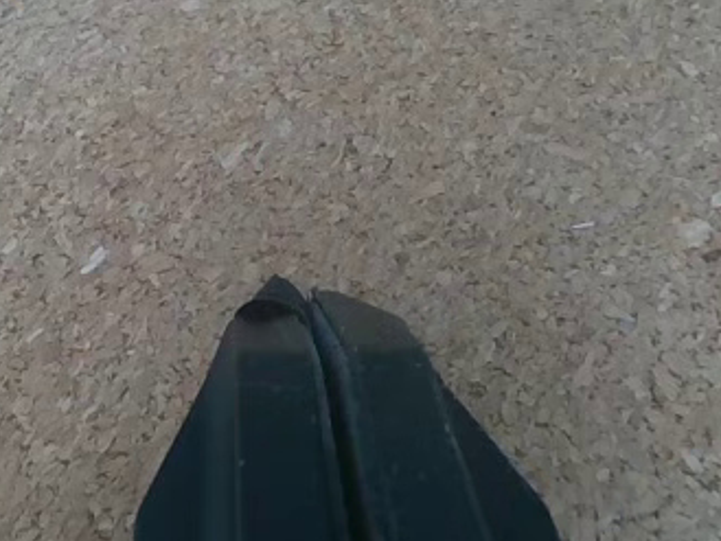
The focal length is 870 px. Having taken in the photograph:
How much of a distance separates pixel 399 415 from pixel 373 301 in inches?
1.52

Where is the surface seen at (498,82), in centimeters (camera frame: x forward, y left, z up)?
(13.3, -2.0, 2.8)

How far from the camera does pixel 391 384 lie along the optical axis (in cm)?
7.8

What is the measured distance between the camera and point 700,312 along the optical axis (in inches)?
4.47

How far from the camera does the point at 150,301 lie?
110 millimetres

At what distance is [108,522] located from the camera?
94 mm

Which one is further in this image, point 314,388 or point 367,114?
point 367,114

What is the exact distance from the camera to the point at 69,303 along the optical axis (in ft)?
0.359

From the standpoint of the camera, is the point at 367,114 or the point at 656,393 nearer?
the point at 656,393

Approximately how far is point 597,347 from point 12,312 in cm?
7.4

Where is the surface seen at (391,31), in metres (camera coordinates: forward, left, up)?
(0.139, -0.005, 0.038)

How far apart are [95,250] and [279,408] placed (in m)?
0.053

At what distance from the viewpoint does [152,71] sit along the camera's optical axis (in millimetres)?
134

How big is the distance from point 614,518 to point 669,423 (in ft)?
0.045

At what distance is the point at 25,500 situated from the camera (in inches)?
3.73

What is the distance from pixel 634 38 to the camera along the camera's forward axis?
13.8 centimetres

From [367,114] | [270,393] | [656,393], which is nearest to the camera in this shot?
[270,393]

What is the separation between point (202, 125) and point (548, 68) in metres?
0.053

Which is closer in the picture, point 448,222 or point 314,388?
point 314,388

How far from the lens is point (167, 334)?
0.352 ft

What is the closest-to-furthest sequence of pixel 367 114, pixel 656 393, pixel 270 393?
pixel 270 393
pixel 656 393
pixel 367 114

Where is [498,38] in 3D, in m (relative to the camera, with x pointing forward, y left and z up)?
(0.138, -0.021, 0.036)

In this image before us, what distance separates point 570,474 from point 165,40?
0.090 metres
